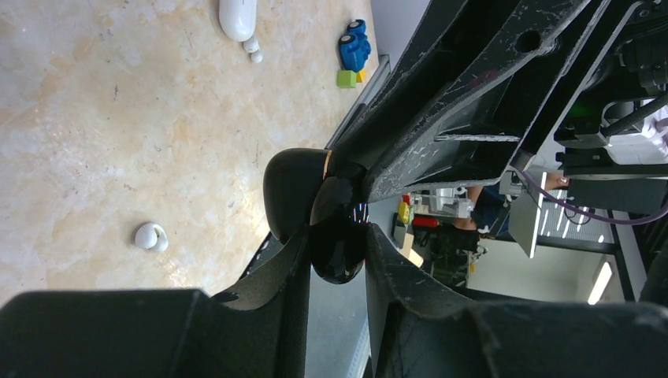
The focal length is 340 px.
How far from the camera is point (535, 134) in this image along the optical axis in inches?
6.43

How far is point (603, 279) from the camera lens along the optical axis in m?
4.815

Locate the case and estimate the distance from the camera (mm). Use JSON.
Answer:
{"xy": [238, 19], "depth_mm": 321}

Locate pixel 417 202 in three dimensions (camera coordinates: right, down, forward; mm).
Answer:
(271, 48, 1193)

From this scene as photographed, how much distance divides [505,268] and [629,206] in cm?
524.6

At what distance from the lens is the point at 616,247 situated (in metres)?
4.802

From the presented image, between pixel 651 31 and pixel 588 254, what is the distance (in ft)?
21.146

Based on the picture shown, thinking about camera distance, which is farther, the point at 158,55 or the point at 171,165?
the point at 171,165

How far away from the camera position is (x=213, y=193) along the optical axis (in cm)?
34.0

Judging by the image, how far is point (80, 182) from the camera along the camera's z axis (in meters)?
0.227

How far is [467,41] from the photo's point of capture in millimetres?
139

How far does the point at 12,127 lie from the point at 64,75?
45mm

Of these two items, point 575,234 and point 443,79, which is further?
point 575,234

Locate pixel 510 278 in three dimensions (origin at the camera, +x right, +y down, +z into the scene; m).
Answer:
(2.776, 1.448, 5.482)

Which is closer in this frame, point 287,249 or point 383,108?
point 287,249

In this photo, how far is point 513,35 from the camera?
0.400ft

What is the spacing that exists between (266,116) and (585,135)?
12.49 inches

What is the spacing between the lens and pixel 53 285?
217 mm
